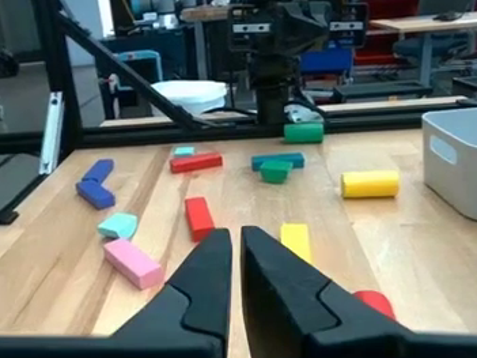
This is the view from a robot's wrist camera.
**As seen from the camera, a string stretched from the gripper to the long pink block seen at [136, 266] would run in which direction, left or right?**
left

**Sliding the long pink block seen at [136, 266] straight sideways out of the frame, which way is the longer trip, right or left?**
right

